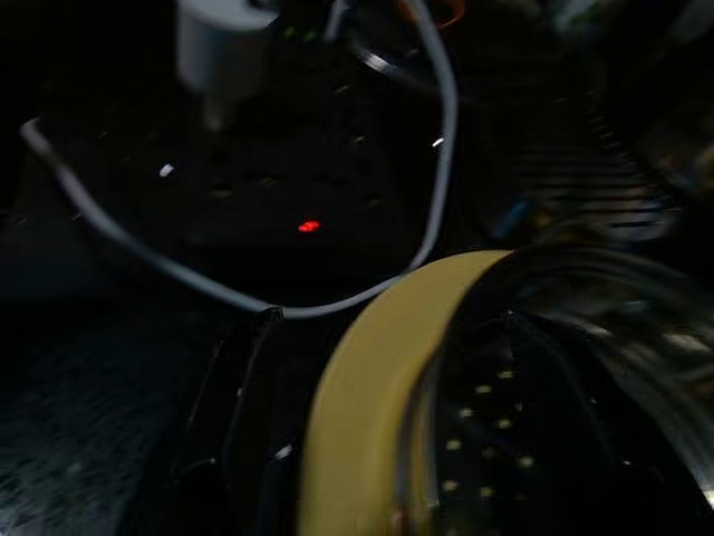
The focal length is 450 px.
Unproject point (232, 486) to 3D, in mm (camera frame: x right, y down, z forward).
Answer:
(-17, 33, 64)

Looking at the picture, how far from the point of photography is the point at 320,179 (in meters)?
0.18

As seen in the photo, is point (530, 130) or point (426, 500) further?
point (530, 130)

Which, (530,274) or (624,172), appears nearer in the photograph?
(530,274)

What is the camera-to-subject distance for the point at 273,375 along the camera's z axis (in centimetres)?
9.6

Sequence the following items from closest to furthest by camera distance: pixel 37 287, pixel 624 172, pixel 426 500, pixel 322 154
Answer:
pixel 426 500 < pixel 37 287 < pixel 322 154 < pixel 624 172

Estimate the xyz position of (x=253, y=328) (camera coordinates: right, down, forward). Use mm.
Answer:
(-20, 14, 92)

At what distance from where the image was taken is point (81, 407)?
0.13 m

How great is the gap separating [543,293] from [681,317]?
0.170 feet

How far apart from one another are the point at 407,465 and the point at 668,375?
11.0cm

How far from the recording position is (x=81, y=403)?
0.13 m

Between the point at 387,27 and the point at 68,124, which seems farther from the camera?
the point at 387,27

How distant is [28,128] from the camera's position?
181 millimetres

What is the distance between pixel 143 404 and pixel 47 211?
0.269 feet

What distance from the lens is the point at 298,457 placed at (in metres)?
0.13

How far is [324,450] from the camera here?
130 millimetres

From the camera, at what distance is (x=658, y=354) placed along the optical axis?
0.553ft

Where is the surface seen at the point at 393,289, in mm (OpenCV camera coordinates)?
(15, 11, 167)

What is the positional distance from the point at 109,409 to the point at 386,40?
0.23 metres

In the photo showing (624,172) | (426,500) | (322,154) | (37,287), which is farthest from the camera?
(624,172)

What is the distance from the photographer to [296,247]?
0.16 m
